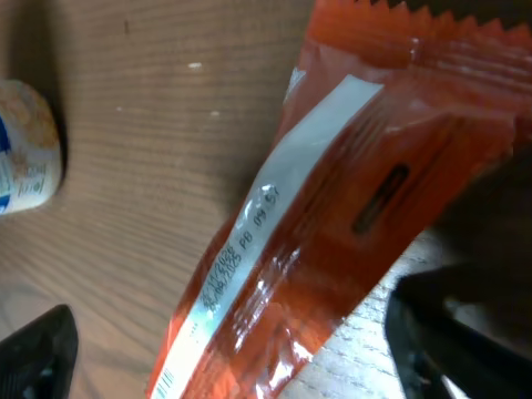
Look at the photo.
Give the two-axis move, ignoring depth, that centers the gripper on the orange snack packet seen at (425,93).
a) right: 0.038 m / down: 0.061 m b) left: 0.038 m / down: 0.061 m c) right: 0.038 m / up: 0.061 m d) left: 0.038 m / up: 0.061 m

c

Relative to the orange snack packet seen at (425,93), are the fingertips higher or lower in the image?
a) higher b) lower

b

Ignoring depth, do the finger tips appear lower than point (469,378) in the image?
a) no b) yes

a

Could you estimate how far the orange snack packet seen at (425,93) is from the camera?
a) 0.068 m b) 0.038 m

a

